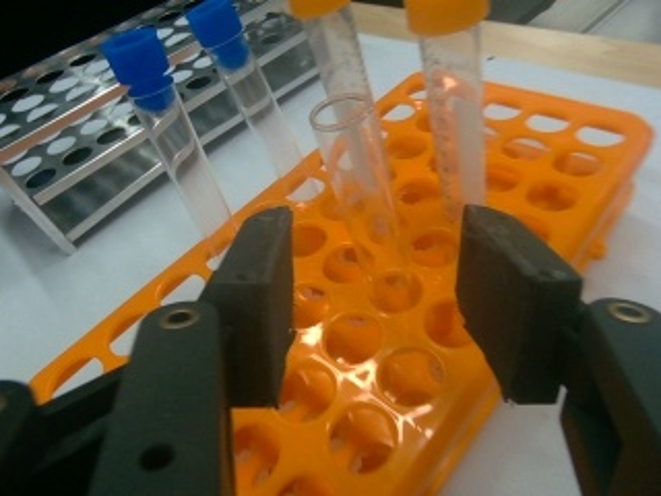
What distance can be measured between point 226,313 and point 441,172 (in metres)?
0.10

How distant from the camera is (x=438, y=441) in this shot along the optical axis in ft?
0.39

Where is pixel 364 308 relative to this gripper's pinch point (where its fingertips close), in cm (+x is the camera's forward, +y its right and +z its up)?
(3.7, -0.1, -1.4)

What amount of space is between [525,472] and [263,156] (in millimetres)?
242

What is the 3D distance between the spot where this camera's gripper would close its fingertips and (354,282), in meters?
0.05

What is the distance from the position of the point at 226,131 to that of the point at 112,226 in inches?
3.97

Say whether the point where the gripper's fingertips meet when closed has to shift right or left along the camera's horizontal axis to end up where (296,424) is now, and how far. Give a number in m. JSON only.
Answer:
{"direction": "left", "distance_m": 0.022}

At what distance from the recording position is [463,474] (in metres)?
0.15

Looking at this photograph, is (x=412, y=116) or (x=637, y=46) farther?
(x=637, y=46)

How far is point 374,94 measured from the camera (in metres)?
0.34

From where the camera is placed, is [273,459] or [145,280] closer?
[273,459]

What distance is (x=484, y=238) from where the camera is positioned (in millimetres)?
88

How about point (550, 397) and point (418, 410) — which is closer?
point (550, 397)

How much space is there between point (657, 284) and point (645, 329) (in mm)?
151

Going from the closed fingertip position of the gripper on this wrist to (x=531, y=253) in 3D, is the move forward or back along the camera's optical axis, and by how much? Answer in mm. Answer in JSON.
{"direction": "back", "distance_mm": 33}

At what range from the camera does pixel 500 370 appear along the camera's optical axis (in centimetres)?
8.4

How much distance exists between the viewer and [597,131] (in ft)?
0.68

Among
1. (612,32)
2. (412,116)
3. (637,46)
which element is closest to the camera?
(412,116)

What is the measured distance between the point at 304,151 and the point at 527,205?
0.577 feet

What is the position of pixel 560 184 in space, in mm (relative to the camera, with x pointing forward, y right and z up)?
(168, 88, 24)

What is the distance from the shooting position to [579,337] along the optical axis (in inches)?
2.85

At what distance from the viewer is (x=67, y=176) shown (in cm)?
26.1

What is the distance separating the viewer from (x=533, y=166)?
178 millimetres

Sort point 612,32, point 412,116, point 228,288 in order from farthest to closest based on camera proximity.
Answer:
point 612,32 > point 412,116 > point 228,288

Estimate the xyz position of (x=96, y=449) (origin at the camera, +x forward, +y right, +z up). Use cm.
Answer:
(6.6, -3.4, -2.9)

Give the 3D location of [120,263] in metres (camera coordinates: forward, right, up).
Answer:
(0.266, -0.122, -0.009)

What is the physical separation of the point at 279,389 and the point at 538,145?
0.523 ft
